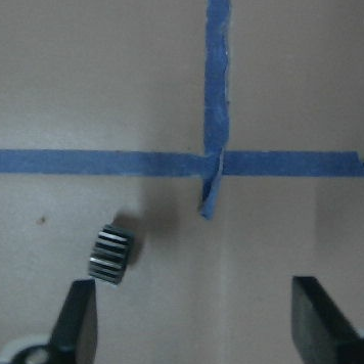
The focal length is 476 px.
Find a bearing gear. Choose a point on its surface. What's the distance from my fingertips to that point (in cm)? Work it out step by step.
Where the fingertips would meet: at (192, 300), depth ≈ 16.0 cm
Bearing gear: at (113, 252), depth ≈ 18.4 cm
Ahead = object depth - fingertip depth = 18.4 - 16.0 = 2.4 cm
Right of the fingertips ≈ -2.9 cm
Down from the fingertips ≈ -1.0 cm
Distance = sqrt(ahead^2 + right^2 + down^2) = sqrt(2.4^2 + (-2.9)^2 + (-1.0)^2) = 3.9 cm
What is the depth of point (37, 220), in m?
0.198
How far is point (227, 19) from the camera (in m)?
0.185
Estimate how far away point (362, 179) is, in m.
0.187
